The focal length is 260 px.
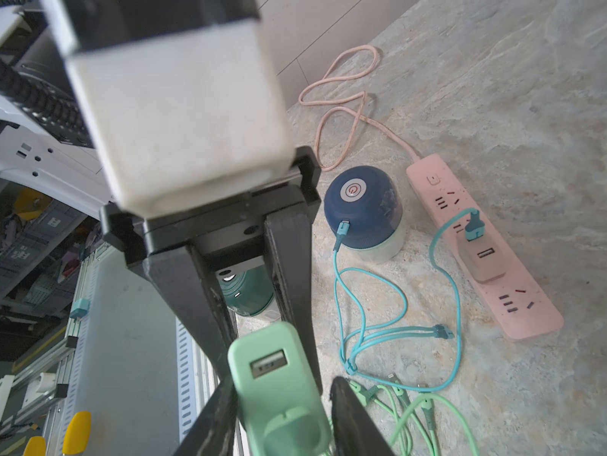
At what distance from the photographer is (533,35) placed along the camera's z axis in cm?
42.9

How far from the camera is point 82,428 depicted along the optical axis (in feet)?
1.51

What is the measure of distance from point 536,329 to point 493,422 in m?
0.09

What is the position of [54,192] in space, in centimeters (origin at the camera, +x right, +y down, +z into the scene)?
(-33.4, -4.5, 31.6)

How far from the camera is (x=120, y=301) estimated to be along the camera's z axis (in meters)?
0.63

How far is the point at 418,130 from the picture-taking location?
446 mm

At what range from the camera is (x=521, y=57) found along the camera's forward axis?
16.54 inches

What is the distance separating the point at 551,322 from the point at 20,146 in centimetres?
59.1

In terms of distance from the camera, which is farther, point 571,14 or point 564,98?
point 571,14

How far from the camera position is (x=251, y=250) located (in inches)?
5.53

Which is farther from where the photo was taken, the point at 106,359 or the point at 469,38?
the point at 106,359

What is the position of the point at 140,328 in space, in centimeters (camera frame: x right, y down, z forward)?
(-37.6, 21.5, 54.7)

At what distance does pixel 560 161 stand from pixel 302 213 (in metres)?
0.37

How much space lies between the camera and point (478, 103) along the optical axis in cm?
41.9

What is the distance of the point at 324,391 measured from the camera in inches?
12.87

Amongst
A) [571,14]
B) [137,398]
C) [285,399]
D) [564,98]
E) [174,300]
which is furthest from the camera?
[137,398]

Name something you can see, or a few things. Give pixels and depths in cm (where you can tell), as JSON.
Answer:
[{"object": "dark blue dome-shaped grinder", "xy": [362, 197], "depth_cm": 29.3}, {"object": "teal cable", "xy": [343, 228]}]

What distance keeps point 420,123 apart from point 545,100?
147mm
